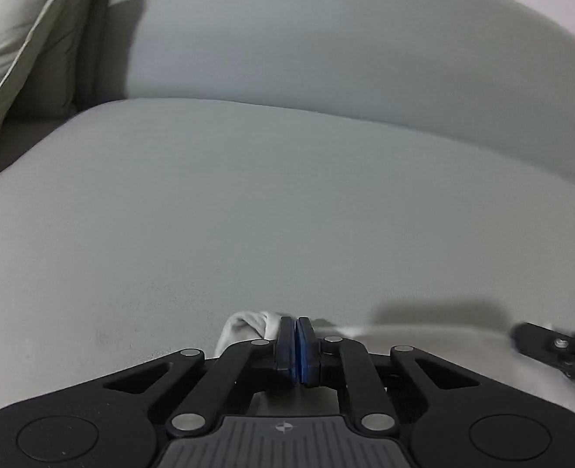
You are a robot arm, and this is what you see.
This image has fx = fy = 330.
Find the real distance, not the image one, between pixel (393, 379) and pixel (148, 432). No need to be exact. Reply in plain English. The distance from pixel (393, 379) to pixel (148, 432) is 7 centimetres.
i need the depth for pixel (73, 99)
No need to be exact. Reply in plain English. The camera is separated from pixel (73, 99) by 45 centimetres.
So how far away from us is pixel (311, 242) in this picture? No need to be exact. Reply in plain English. Looking through the camera, pixel (311, 242) is about 21 centimetres away.
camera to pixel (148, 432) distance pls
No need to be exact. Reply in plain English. The estimated depth of pixel (148, 432) from the camera is 5 centimetres.
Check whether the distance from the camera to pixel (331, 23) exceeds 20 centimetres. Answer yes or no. Yes.
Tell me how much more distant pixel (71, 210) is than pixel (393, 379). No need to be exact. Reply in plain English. Relative to pixel (393, 379), pixel (71, 210) is further back by 14 centimetres.
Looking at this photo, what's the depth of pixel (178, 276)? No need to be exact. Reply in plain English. The distance from the camera to pixel (178, 276) comes out to 18 centimetres.
